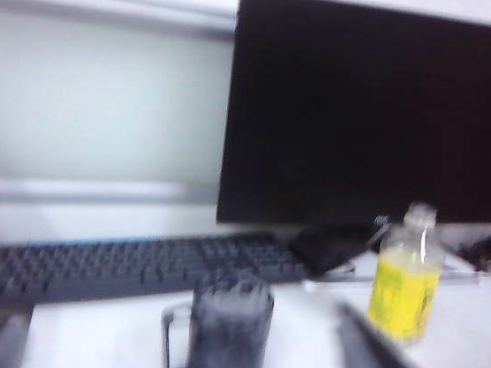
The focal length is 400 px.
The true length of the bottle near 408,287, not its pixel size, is 16.3 centimeters.
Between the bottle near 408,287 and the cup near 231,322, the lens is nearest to the cup.
